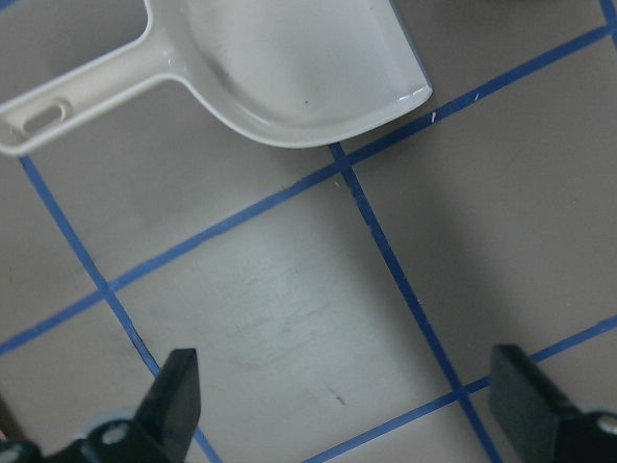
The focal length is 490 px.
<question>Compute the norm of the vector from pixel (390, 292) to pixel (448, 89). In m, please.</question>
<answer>0.178 metres</answer>
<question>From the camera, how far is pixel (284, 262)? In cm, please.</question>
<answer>42.8 centimetres</answer>
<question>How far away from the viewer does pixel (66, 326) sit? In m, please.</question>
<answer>0.444 metres</answer>
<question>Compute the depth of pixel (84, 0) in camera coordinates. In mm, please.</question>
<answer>387 millimetres</answer>
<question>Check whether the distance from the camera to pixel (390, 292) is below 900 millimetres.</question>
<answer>Yes</answer>
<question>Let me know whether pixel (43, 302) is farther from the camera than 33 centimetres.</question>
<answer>Yes</answer>
